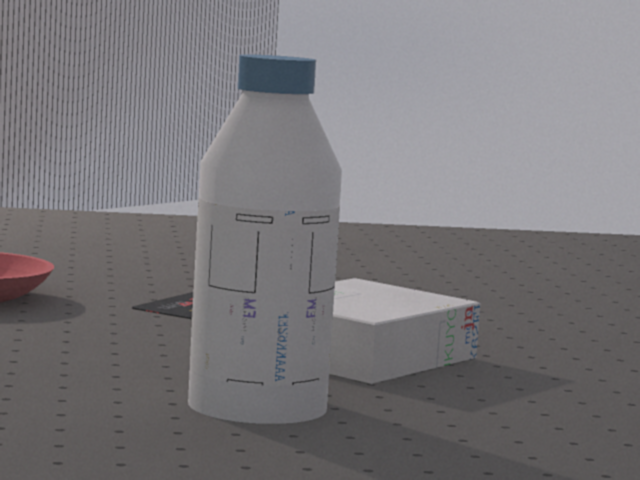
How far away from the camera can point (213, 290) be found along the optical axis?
0.672 m

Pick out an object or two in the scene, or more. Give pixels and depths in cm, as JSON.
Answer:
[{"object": "bottle", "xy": [266, 253], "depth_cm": 66.2}]

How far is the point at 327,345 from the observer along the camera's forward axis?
0.686m

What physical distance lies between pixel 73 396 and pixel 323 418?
0.329 ft

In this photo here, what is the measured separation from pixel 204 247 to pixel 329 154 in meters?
0.060

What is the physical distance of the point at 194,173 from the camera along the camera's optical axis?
6052mm

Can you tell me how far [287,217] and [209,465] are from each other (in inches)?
4.09

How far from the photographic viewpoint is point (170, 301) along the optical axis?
900 mm

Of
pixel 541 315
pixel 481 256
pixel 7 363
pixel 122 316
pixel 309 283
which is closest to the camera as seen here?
pixel 309 283

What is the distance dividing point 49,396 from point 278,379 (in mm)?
95

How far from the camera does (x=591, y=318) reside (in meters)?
0.931

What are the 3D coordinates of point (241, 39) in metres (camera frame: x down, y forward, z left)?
(-0.706, 6.154, 0.276)

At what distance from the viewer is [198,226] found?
68.2 cm

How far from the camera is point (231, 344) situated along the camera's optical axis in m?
0.670

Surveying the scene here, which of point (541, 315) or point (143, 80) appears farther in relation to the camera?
point (143, 80)

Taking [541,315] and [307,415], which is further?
[541,315]

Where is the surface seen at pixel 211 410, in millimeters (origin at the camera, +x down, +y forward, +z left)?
(66, 678, 42)

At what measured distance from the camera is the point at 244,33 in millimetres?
6162
